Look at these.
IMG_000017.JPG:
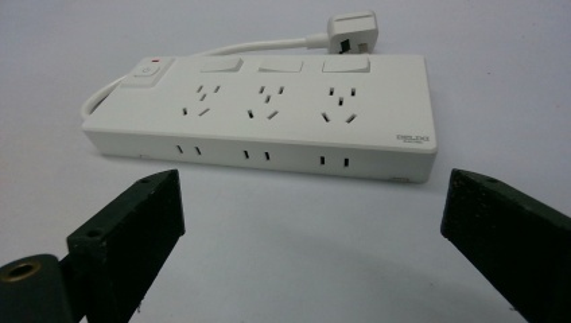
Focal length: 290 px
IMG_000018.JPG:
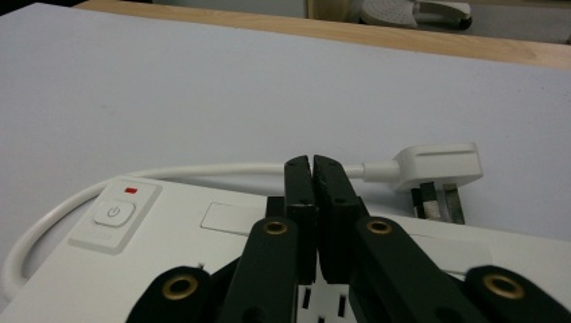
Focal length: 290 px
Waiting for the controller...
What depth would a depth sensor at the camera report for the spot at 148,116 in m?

0.235 metres

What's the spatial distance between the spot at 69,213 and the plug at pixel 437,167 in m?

0.204 metres

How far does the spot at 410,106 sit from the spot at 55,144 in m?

0.268 metres

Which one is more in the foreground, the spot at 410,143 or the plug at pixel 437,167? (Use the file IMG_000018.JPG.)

the plug at pixel 437,167

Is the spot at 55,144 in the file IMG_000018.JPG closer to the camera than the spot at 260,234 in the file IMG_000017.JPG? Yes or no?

no

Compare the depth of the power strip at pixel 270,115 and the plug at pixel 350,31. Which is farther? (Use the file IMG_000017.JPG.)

the plug

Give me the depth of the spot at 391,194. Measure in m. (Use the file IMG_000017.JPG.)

0.152 metres

